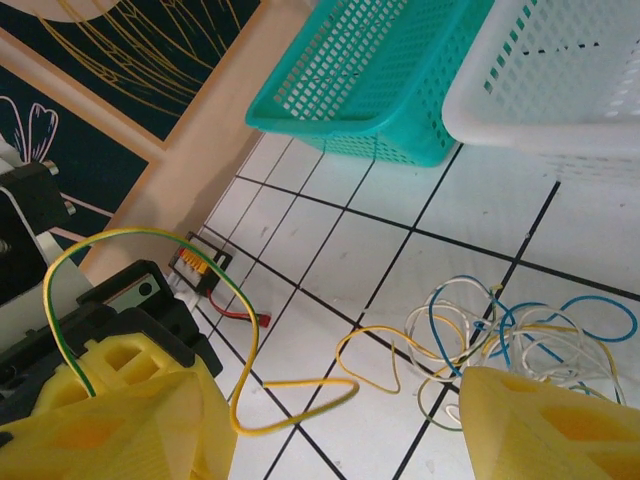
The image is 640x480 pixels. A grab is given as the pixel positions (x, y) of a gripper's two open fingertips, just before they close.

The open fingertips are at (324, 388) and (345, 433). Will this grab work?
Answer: Yes

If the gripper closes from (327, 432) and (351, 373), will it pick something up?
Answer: Yes

